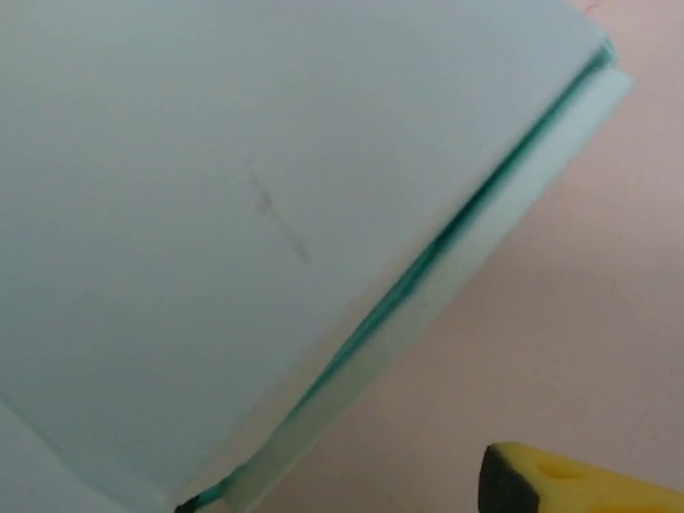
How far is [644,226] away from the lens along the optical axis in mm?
162

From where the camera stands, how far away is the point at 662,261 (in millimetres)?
159

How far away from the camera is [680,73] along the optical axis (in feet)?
0.600

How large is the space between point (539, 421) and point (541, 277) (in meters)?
0.039

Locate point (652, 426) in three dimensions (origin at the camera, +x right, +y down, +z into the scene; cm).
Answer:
(8.2, 4.5, 14.3)

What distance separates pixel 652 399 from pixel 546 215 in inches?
2.24

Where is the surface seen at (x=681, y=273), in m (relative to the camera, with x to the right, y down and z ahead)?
(0.099, 0.005, 0.159)

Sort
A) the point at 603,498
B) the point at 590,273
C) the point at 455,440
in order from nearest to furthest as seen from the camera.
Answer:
the point at 603,498
the point at 455,440
the point at 590,273

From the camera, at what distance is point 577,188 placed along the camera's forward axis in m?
0.163

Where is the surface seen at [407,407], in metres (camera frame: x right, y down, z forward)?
(0.016, 0.038, 0.134)

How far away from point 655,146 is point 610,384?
0.256 feet

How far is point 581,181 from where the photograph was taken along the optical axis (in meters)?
0.164

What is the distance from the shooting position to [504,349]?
0.143 meters

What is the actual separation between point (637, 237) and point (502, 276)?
0.045 meters

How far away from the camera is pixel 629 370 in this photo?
14.7cm

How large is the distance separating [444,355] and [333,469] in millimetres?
40

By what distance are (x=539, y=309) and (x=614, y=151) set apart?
0.194 ft

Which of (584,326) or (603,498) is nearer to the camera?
(603,498)

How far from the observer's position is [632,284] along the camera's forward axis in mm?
155

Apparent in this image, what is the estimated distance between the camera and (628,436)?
0.462 feet

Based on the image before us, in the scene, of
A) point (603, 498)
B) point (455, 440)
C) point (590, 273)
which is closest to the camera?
point (603, 498)

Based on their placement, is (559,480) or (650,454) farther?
(650,454)

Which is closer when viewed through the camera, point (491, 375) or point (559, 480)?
point (559, 480)
